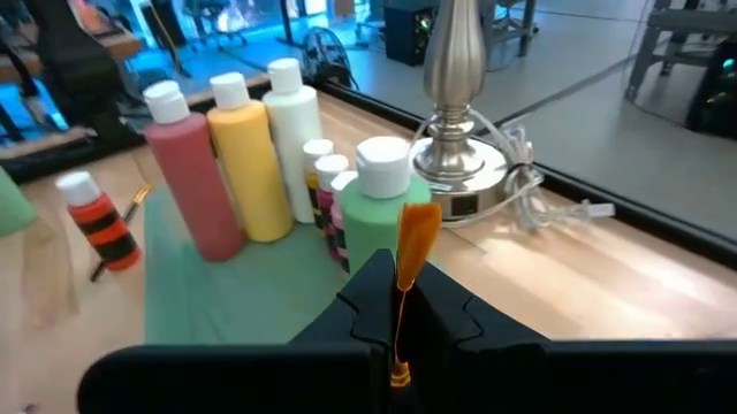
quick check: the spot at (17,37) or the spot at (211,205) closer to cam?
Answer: the spot at (211,205)
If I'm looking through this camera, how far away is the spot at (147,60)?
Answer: about 413 centimetres
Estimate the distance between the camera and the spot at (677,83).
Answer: about 270 centimetres
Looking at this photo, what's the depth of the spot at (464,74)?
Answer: about 34 centimetres
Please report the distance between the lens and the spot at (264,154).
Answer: about 33 centimetres
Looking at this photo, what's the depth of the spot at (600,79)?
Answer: about 295 centimetres
